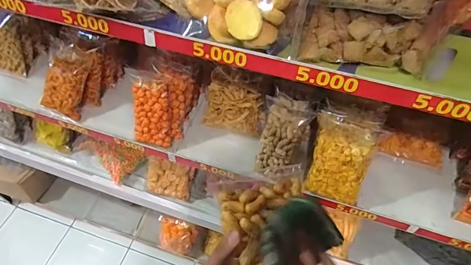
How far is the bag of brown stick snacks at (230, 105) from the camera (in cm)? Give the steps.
Edges: (206, 92), (265, 107)
Actual size ~ 13.0 cm
Apparent size = sqrt((265 - 206)**2 + (107 - 92)**2) = 61 px
Focal length ~ 330 px
Depth = focal length * actual size / apparent size = 330 * 13.0 / 61 = 70.3 cm
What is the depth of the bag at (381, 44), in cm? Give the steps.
Edges: (300, 40), (443, 38)
Actual size ~ 18.2 cm
Apparent size = sqrt((443 - 300)**2 + (40 - 38)**2) = 143 px
Depth = focal length * actual size / apparent size = 330 * 18.2 / 143 = 42.0 cm
